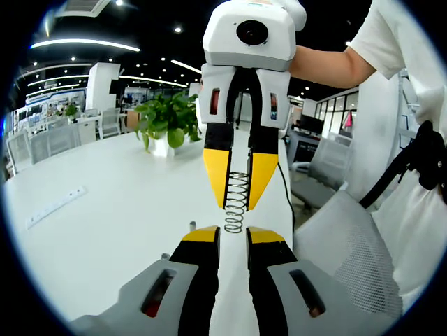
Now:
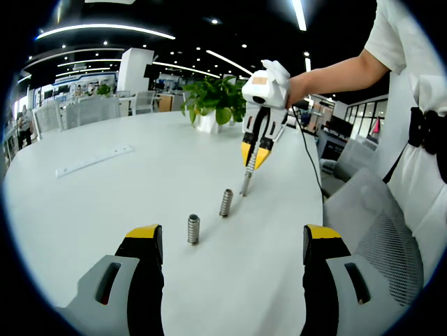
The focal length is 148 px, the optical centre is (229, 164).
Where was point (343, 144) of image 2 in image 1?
[315, 142]
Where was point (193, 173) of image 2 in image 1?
[139, 220]
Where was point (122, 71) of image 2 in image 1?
[90, 88]
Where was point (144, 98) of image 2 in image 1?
[110, 116]
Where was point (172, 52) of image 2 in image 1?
[137, 65]
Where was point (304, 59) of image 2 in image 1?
hidden
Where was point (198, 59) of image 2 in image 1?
[164, 70]
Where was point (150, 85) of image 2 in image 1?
[118, 101]
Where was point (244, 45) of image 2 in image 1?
hidden
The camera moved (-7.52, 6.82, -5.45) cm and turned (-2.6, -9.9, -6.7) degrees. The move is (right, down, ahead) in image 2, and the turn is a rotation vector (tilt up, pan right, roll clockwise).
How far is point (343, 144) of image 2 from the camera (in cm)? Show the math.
In image 1: (315, 142)
Lens distortion: too large to triangulate
Estimated depth ~ 217.9 cm
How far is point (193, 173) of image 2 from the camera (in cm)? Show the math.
In image 1: (139, 220)
Lens distortion: too large to triangulate
Estimated depth ~ 36.9 cm
